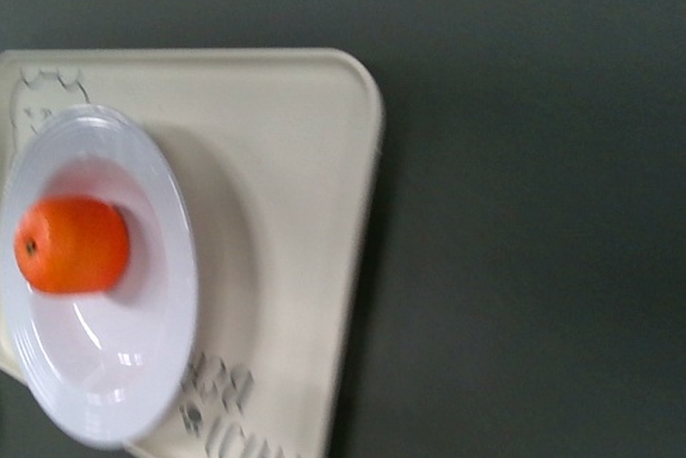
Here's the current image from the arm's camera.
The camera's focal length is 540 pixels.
Is the orange at <72, 243> narrow enough relative to a 10 cm gripper opening? -> yes
Toward the plate at <126, 367>, does the tray at <282, 240> need to move up or down in the image? -> down
Please say whether the tray at <282, 240> appears left or right of the plate at <126, 367> in the photo. -> right
I need the tray at <282, 240> at the orange at <72, 243>. Do I move it left or right in the picture? -> left
